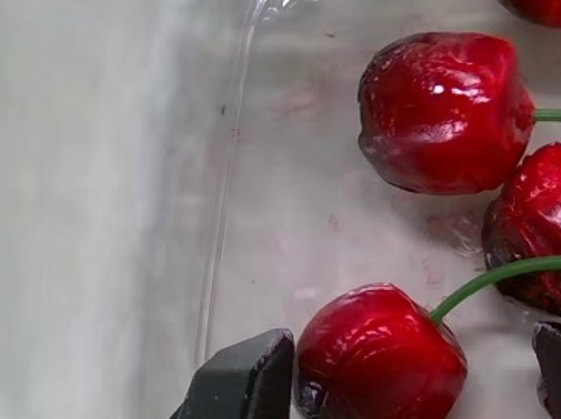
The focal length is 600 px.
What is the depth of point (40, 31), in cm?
12.2
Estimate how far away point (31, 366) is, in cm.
12.9
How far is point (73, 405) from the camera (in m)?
0.13
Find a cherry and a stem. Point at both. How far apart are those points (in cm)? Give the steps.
Cherry: at (446, 108), depth ≈ 9.4 cm
Stem: at (544, 115), depth ≈ 11.0 cm
Offset across the image ≈ 2.1 cm
Depth offset = 11.0 - 9.4 = 1.6 cm
Straight-line distance = √(offset across the image² + depth offset²) = √(2.1² + 1.6²) = 2.6 cm
